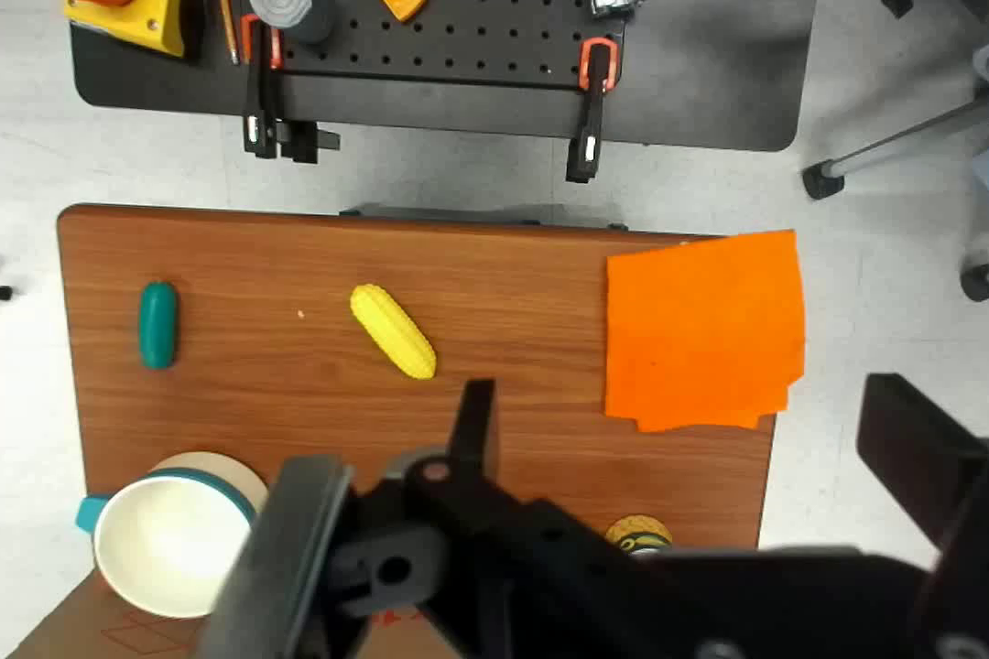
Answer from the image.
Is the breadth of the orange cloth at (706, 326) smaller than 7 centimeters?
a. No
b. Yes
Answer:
a. No
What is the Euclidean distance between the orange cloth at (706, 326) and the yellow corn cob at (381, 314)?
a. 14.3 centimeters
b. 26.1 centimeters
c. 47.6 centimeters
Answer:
b. 26.1 centimeters
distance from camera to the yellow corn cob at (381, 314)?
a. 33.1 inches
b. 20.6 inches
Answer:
b. 20.6 inches
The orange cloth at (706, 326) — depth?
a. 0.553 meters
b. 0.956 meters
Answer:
a. 0.553 meters
